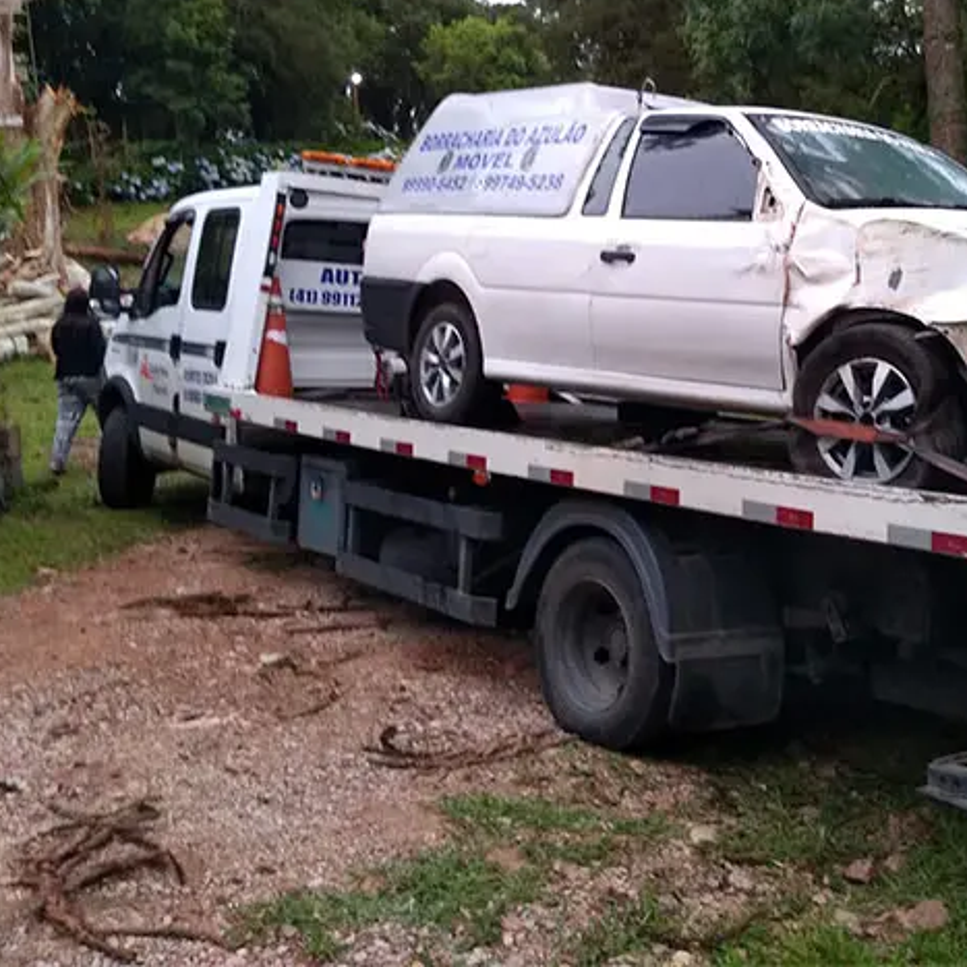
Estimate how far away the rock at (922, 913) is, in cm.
422.3
